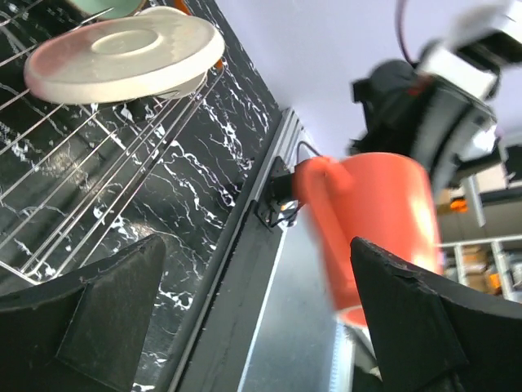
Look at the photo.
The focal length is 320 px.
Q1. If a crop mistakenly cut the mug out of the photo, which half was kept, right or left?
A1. left

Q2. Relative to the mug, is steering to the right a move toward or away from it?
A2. toward

